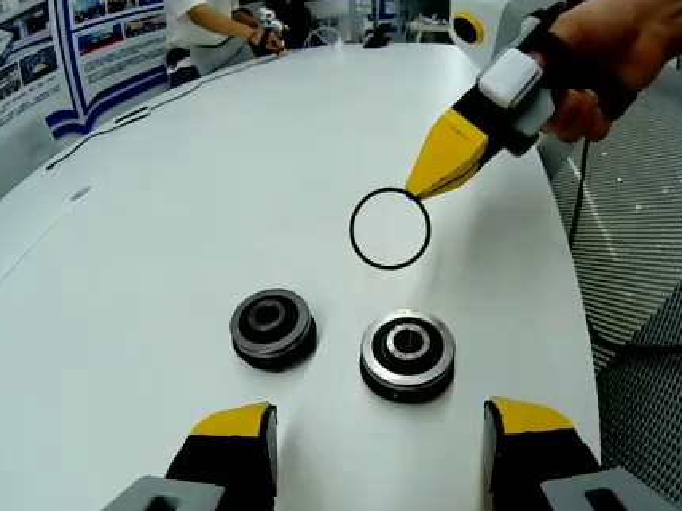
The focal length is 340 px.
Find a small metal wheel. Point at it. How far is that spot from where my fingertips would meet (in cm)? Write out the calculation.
Where the fingertips would meet: at (386, 409), depth ~ 11.6 cm
Small metal wheel: at (408, 346), depth ~ 14.5 cm
Forward = object depth - fingertip depth = 14.5 - 11.6 = 2.9 cm
Right of the fingertips ~ 1.1 cm
Down from the fingertips ~ -1.7 cm
Total distance = sqrt(forward**2 + right**2 + down**2) = sqrt(2.9**2 + 1.1**2 + (-1.7)**2) = 3.5 cm
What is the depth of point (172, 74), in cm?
124.1
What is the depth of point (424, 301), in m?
0.189
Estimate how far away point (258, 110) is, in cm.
52.9
